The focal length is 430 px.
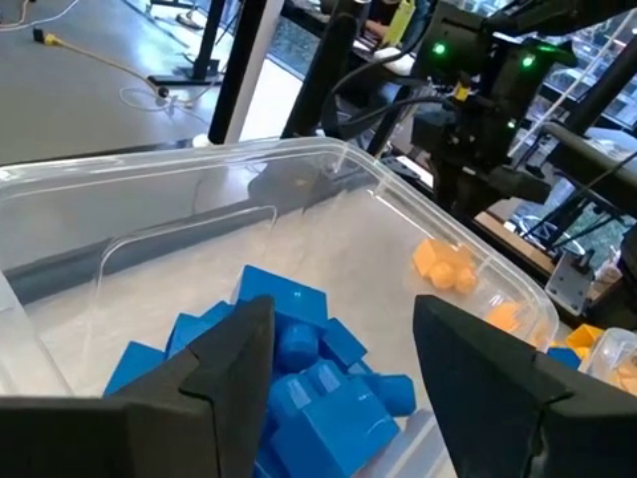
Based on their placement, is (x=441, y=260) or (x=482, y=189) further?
(x=482, y=189)

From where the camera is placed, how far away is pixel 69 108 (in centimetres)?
204.5

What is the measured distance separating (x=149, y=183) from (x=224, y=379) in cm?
15.6

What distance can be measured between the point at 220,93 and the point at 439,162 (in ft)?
6.11

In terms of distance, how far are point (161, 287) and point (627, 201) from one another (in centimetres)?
82.4

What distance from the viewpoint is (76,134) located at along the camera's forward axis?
1.90 meters

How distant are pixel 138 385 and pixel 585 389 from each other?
0.07 m

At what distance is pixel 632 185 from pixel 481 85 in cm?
51.5

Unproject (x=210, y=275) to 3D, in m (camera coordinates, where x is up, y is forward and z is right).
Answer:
(-0.032, 0.369, -0.095)

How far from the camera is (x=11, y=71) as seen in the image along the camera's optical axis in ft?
6.80

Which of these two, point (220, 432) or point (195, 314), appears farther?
point (195, 314)

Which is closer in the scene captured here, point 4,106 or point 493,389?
point 493,389

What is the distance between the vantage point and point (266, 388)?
9.6 centimetres

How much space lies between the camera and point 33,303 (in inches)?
11.00

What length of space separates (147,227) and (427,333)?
166 mm

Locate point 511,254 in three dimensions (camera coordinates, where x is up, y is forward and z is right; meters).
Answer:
(-0.023, 0.653, 0.285)

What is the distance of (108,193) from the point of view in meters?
0.18

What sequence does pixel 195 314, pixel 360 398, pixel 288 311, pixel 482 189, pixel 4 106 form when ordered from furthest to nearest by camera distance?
pixel 4 106
pixel 482 189
pixel 195 314
pixel 288 311
pixel 360 398

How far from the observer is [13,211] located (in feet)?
0.50

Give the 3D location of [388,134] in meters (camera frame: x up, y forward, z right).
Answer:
(0.538, 2.253, 0.355)

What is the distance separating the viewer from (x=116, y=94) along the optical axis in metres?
2.32

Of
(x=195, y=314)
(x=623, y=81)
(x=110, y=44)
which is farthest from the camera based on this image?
(x=110, y=44)

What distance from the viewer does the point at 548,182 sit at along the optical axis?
0.43 m
